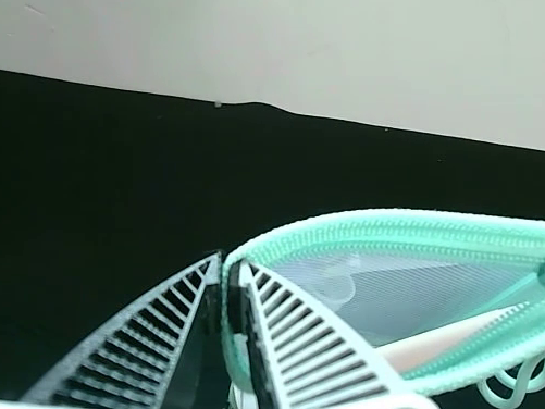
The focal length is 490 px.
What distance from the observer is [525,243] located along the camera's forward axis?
162mm

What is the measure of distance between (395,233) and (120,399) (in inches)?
4.10

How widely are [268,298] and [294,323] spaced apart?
0.014 metres

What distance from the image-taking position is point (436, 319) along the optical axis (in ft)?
0.595

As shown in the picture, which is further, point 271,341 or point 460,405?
point 460,405

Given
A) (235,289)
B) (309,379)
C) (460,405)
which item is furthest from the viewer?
(460,405)

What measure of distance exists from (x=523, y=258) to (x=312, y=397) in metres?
0.110

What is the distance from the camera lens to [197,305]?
0.121m

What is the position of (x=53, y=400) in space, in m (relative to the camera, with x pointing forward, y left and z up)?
(0.087, 0.038, -0.035)

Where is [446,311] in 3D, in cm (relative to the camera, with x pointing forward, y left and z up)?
(18.0, -6.3, -3.9)

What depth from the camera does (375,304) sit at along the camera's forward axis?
0.586 ft

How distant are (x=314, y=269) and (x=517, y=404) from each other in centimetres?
17.8

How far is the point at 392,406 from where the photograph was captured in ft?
0.257

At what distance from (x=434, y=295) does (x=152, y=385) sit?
4.58 inches

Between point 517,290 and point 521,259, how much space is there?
0.044 ft

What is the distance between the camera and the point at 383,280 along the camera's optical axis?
174mm

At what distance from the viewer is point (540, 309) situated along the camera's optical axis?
167 mm

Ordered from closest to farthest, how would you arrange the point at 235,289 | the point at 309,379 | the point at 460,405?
the point at 309,379, the point at 235,289, the point at 460,405

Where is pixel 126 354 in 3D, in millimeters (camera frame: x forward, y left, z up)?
(100, 30, -30)

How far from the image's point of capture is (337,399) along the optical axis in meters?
0.086

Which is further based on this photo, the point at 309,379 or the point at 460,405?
the point at 460,405

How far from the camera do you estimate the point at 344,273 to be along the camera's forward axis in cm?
17.2
